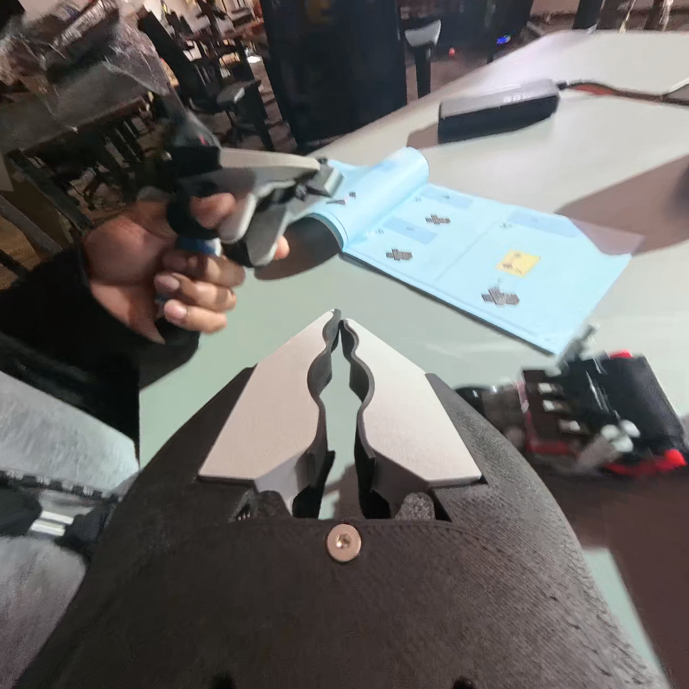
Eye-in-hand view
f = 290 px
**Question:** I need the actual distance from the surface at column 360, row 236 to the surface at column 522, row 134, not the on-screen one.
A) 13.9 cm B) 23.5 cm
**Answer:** B

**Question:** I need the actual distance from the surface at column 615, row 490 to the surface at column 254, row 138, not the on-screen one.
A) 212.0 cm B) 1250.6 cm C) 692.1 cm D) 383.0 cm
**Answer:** D

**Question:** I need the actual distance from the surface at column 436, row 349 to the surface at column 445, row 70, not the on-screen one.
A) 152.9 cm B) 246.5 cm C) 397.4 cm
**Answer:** C

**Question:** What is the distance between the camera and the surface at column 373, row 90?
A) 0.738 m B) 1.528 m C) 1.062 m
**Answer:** C

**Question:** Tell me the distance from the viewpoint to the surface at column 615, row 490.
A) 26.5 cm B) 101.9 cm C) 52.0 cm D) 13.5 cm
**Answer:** D

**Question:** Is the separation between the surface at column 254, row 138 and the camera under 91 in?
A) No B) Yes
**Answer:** A

